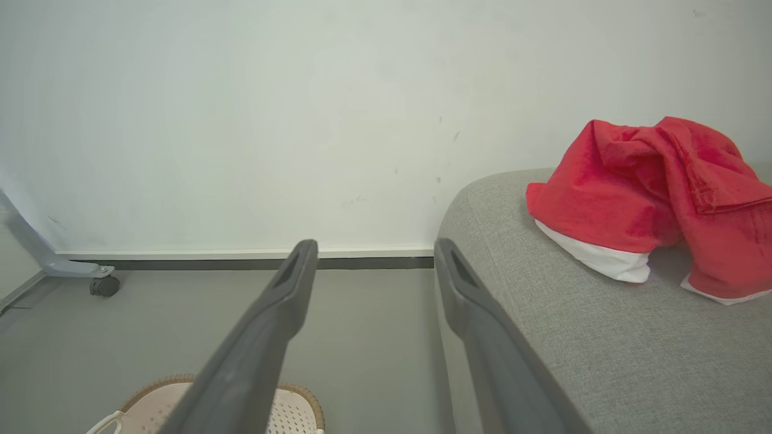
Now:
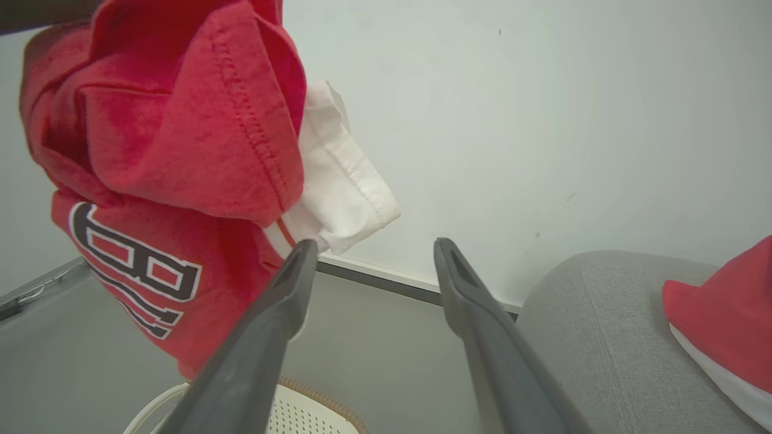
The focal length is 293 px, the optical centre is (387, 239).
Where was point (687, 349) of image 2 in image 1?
[547, 234]
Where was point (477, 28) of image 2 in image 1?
out of view
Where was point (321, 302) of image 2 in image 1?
[254, 297]
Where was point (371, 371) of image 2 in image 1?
[318, 346]
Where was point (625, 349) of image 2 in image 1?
[503, 248]
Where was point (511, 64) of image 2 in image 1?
[368, 18]
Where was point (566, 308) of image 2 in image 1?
[460, 232]
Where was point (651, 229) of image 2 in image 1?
[526, 151]
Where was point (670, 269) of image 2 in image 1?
[537, 176]
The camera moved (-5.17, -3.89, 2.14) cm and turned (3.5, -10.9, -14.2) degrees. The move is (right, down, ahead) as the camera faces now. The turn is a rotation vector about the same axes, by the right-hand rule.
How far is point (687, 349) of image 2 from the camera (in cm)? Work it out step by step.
In image 1: (547, 234)
Lens distortion: too large to triangulate
Estimated depth ~ 25.2 cm
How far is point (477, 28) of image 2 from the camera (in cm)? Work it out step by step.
In image 1: out of view, so can't triangulate
Estimated depth ~ 44.9 cm
